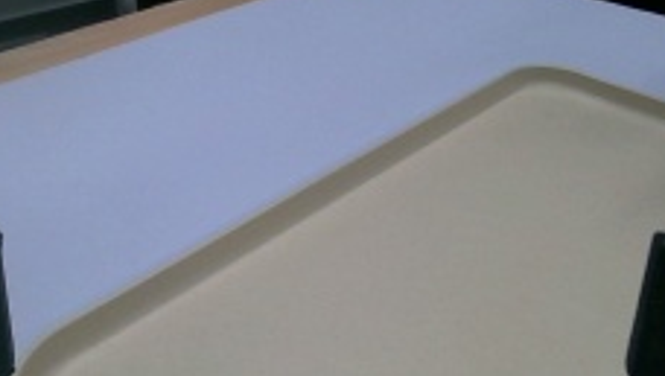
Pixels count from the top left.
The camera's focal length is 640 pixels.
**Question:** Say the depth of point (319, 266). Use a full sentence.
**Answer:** In this image, the depth of point (319, 266) is roughly 10.6 in.

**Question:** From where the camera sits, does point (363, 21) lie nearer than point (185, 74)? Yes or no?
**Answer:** no

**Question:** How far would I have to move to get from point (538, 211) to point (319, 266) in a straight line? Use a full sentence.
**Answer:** A straight line from point (538, 211) to point (319, 266) would be 4.6 in long.

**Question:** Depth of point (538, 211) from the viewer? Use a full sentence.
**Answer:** Point (538, 211) is at a depth of 12.5 in.

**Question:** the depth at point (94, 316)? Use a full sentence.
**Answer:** The distance between the lens and point (94, 316) is 8.7 in.

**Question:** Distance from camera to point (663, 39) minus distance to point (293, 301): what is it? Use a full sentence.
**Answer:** Point (663, 39) sits deeper in the scene than point (293, 301), by 10.7 in.

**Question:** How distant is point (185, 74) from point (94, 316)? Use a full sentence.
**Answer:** The estimated distance from point (185, 74) to point (94, 316) is 9.2 in.

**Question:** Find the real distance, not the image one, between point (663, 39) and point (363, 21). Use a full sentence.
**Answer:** From point (663, 39) to point (363, 21) it is 9.0 in.

